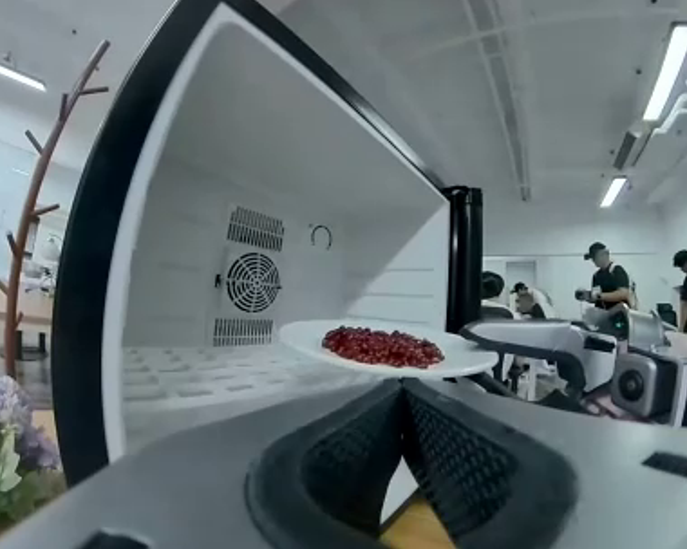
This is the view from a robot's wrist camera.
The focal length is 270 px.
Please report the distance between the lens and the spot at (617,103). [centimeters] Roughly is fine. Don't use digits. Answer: one hundred seventy-three centimetres
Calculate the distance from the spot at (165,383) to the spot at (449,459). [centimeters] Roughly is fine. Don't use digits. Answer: nineteen centimetres
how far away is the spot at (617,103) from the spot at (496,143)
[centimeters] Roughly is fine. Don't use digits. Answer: one hundred sixty-five centimetres
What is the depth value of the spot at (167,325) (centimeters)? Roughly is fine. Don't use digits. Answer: twenty-nine centimetres
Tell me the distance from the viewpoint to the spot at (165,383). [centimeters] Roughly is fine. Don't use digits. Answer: eighteen centimetres
